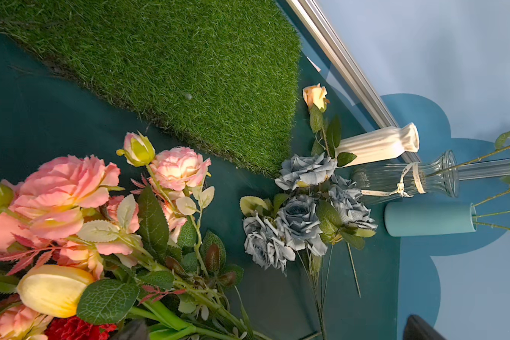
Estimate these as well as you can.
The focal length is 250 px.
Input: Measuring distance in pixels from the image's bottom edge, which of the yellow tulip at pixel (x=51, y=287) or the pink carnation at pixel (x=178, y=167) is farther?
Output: the pink carnation
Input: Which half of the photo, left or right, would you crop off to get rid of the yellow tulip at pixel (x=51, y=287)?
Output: left
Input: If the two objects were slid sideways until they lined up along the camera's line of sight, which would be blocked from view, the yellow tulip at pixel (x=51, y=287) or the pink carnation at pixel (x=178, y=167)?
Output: the pink carnation
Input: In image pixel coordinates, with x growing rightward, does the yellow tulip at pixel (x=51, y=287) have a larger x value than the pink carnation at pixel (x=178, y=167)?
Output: no
